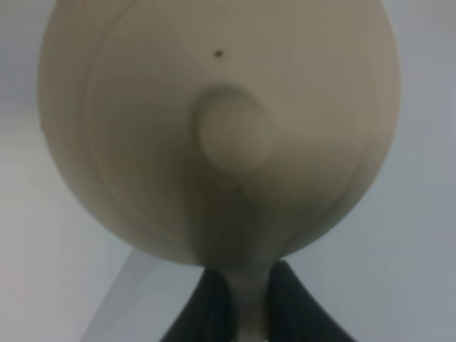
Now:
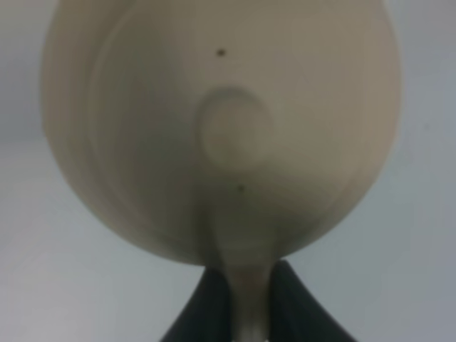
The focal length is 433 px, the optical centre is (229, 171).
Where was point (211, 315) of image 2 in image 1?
on the gripper
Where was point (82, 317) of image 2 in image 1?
out of view
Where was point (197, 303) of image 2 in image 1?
on the gripper
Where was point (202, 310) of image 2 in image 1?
on the gripper
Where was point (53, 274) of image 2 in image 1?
out of view
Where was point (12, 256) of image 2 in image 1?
out of view
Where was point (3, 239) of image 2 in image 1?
out of view
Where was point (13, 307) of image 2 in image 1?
out of view
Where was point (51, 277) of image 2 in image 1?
out of view
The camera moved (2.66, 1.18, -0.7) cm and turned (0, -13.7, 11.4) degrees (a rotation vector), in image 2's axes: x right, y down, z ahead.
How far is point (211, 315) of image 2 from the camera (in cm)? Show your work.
In image 1: it moves with the camera, so can't triangulate
Estimated depth ≈ 8.9 cm
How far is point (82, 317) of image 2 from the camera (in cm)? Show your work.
In image 1: out of view, so can't triangulate
Estimated depth ≈ 26.5 cm
